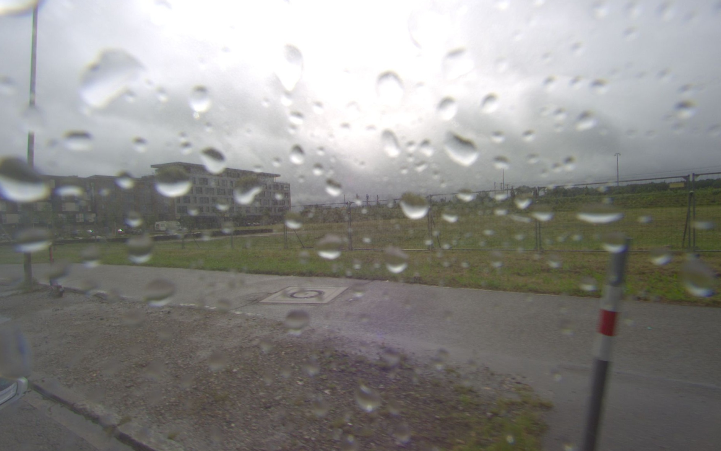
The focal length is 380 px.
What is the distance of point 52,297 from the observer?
8584 millimetres

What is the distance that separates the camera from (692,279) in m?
6.44

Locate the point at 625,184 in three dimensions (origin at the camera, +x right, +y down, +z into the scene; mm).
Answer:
(7114, -1047, 10118)

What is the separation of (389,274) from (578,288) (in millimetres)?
3614

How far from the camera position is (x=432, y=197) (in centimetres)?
1314

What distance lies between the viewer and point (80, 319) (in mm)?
6330

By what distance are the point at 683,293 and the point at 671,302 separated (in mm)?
626

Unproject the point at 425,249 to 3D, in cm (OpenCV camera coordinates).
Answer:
(262, 95, 1504)

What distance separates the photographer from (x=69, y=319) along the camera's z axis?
6361 millimetres

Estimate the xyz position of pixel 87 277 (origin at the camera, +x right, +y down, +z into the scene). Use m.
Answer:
(-8.03, 1.46, 10.99)

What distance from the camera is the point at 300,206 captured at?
16598 millimetres

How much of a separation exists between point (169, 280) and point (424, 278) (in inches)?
255

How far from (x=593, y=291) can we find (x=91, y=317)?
8.26 metres

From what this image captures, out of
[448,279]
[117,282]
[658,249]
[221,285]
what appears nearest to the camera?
[448,279]

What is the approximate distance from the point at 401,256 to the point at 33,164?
33.6 feet

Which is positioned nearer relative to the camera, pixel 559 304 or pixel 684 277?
pixel 559 304

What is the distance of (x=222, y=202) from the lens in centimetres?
6040

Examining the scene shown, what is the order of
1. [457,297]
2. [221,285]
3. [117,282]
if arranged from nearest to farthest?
[457,297]
[221,285]
[117,282]

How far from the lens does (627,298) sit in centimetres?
556

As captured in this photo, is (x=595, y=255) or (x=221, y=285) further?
(x=595, y=255)

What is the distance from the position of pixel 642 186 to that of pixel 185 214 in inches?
775

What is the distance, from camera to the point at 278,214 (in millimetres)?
17198

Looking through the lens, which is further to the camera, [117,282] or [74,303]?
[117,282]
